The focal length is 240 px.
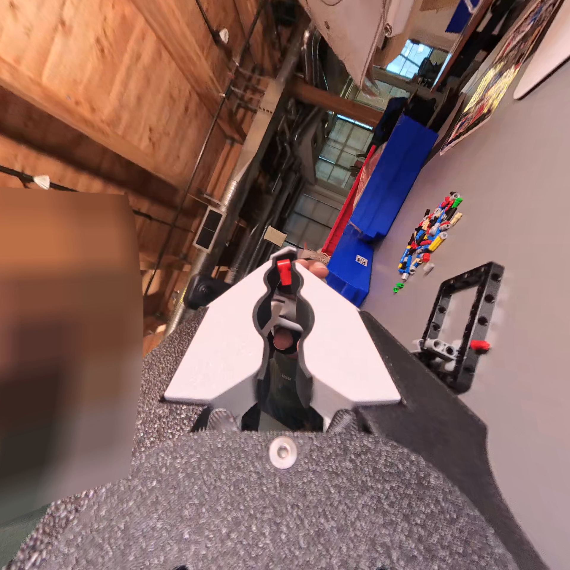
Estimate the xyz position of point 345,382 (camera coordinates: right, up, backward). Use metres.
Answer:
(0.017, -0.028, -0.068)

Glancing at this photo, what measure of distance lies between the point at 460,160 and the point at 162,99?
3.725 metres

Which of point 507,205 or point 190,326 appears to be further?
point 507,205

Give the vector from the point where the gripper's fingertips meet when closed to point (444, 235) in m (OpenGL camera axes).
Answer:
(0.179, 0.041, -0.115)

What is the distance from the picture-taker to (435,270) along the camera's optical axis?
0.832ft

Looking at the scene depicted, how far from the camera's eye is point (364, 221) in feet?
2.004

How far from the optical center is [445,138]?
49.6 centimetres

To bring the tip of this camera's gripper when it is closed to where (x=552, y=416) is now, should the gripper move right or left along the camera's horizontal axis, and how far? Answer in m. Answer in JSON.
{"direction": "right", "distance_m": 0.107}

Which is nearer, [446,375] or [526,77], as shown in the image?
[446,375]

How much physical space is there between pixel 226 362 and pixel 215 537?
1.52 inches

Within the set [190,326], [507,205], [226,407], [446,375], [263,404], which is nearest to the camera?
[226,407]

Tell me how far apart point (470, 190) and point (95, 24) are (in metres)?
3.314

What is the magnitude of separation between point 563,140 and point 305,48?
482.7cm

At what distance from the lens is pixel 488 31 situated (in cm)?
139.1

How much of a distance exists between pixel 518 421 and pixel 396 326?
0.595 ft

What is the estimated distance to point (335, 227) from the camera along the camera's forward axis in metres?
0.877

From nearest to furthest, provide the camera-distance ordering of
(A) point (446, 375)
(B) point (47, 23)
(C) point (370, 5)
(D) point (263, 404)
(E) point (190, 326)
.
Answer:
(E) point (190, 326), (A) point (446, 375), (C) point (370, 5), (D) point (263, 404), (B) point (47, 23)

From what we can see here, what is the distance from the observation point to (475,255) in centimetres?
19.7

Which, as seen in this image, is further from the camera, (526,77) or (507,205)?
(526,77)

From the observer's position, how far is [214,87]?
9.854 feet

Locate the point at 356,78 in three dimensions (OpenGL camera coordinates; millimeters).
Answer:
(108, 309, -359)

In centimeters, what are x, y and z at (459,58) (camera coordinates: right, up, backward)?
(115.8, 150.4, -159.1)

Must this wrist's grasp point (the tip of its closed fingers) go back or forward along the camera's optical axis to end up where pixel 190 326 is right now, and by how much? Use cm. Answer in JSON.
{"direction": "back", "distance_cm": 6.6}

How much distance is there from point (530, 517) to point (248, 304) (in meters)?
0.130

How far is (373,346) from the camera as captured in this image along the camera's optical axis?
0.079 m

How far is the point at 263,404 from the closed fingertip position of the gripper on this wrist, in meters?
0.320

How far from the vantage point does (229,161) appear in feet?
14.652
